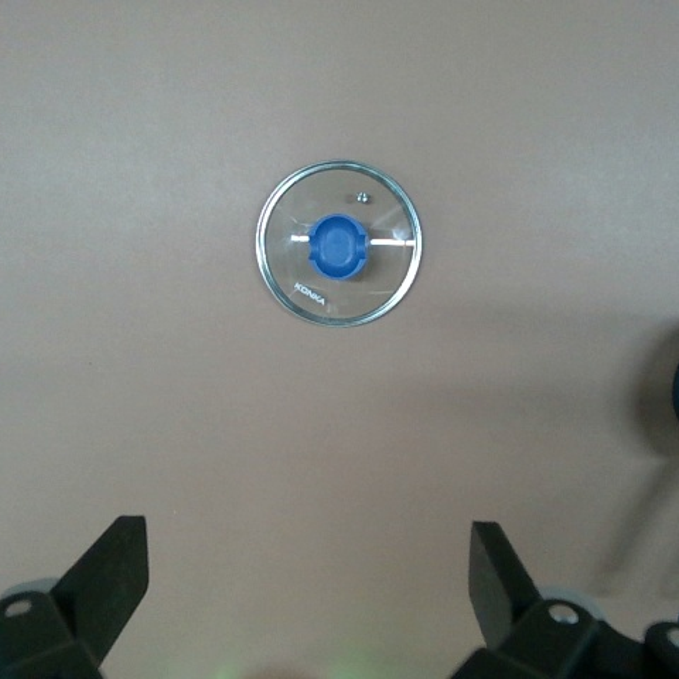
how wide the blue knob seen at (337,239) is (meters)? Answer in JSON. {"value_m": 0.05}
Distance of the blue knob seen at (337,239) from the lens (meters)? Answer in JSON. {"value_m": 0.52}
